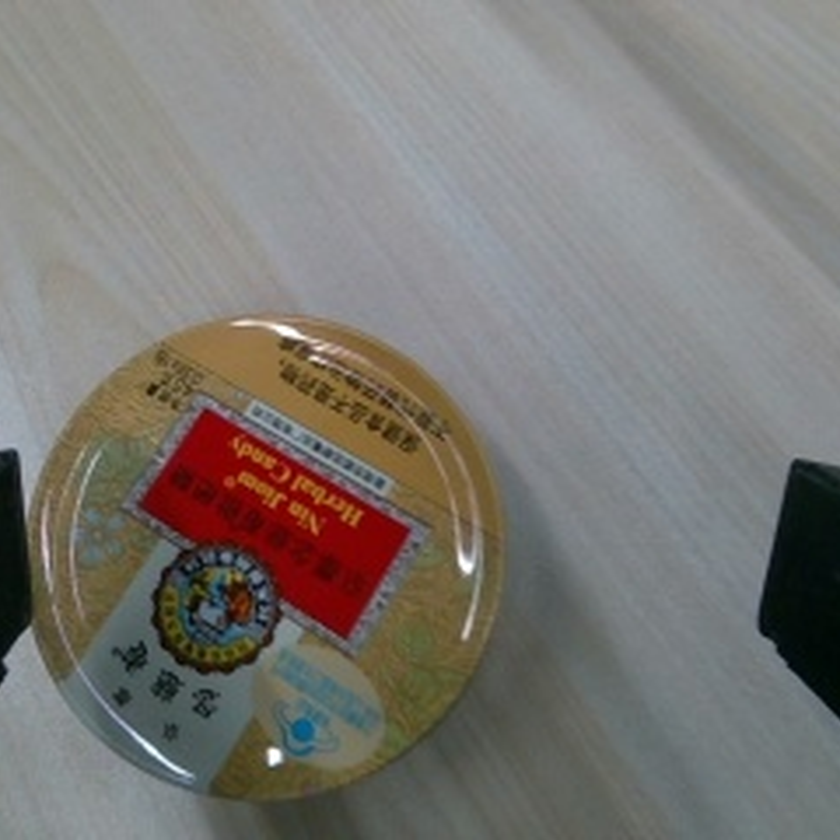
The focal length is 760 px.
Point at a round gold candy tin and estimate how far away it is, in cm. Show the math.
Position in the image: (271, 530)
Endpoints: (267, 320), (267, 796)
Size in the image = 796 − 320 = 476 px
Real size ≈ 6.8 cm
Depth = focal length × real size / size in the image = 760 × 6.8 / 476 = 10.9 cm
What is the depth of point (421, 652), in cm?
10.4
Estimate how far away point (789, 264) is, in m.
0.142
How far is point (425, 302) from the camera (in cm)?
14.3
